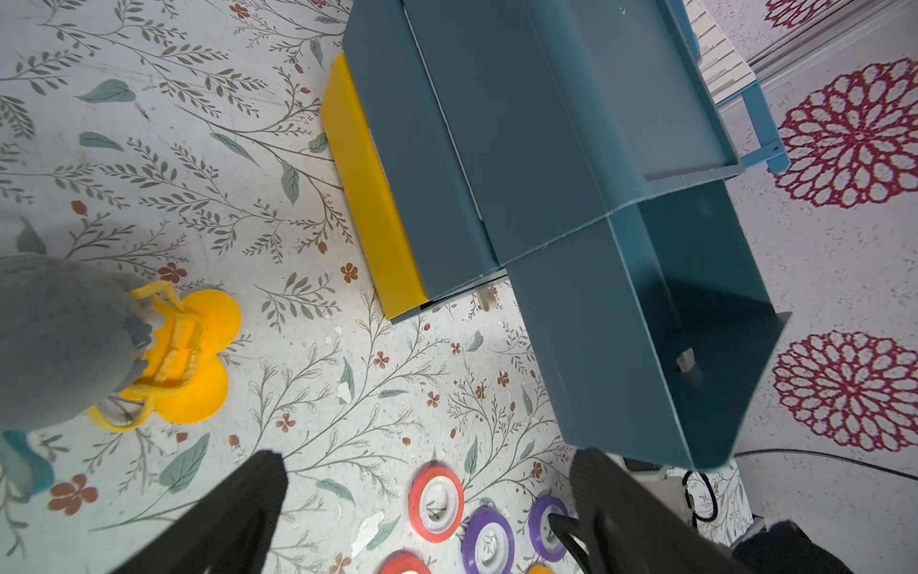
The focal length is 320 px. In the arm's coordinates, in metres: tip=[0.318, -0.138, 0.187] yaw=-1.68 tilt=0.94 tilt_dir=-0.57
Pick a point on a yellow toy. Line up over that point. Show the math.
Yellow toy: pixel (184, 358)
Spot straight below the gripper: (311, 429)
Error right in the image ≈ -0.085 m
Error up in the image ≈ 0.044 m
Image right, in the arm's axes = (cos(yaw), sin(yaw)) = (cos(-1.68), sin(-1.68)) = (-0.109, -0.994)
Image up, in the arm's axes = (-sin(yaw), cos(yaw)) = (0.994, -0.109)
Move = error right × image right + error up × image up = -0.085 × (-0.109, -0.994) + 0.044 × (0.994, -0.109) = (0.053, 0.080) m
Target = tip + move = (0.318, -0.138) + (0.053, 0.080) = (0.371, -0.058) m
Length of the move = √(0.053² + 0.080²) = 0.096 m
Lined up before moving (within 0.02 m)? 0.096 ≥ 0.02, so no
